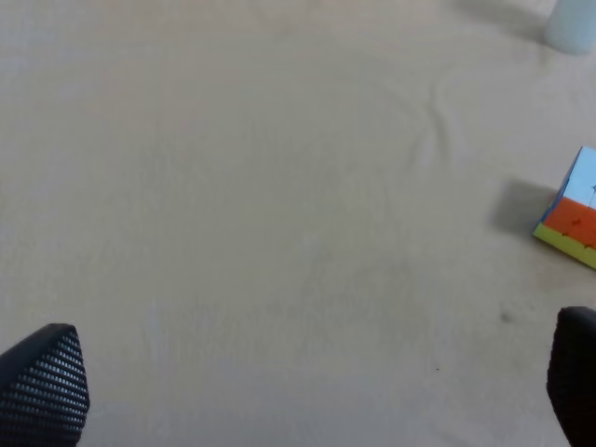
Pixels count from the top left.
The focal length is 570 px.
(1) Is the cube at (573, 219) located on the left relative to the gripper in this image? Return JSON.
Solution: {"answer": false}
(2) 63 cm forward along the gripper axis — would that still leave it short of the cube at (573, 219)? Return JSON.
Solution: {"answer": false}
